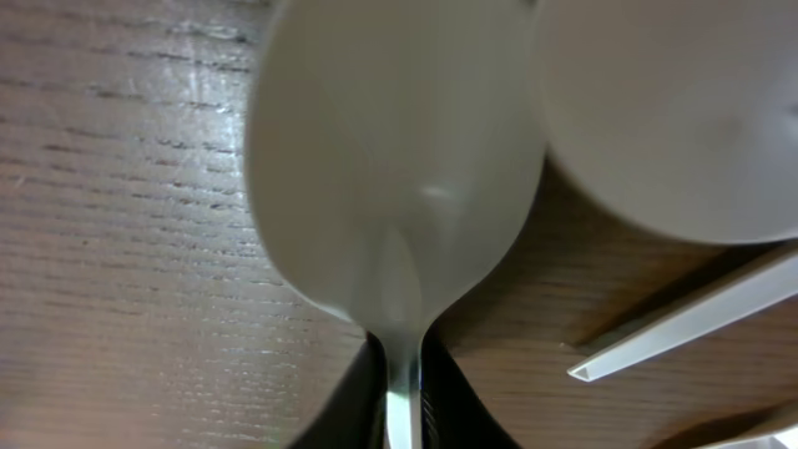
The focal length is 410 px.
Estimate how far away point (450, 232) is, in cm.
7.1
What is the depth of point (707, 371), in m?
0.102
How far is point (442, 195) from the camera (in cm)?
6.6
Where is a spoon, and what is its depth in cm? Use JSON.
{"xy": [394, 161], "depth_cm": 6.3}
